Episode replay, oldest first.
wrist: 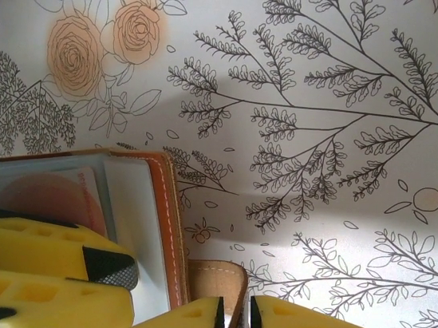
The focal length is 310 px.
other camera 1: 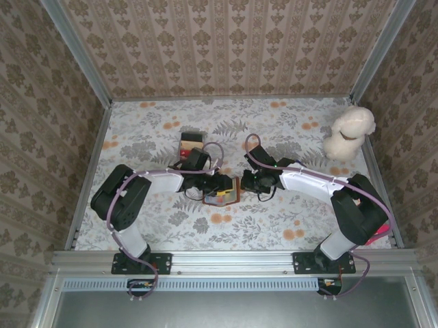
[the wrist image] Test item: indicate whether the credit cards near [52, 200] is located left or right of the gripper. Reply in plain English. Compared with the jaws, the credit cards near [52, 200] are off to the left.
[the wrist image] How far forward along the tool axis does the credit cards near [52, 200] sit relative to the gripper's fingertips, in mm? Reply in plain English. Along where the gripper points, the separation between its tips and the credit cards near [52, 200] is 64 mm.
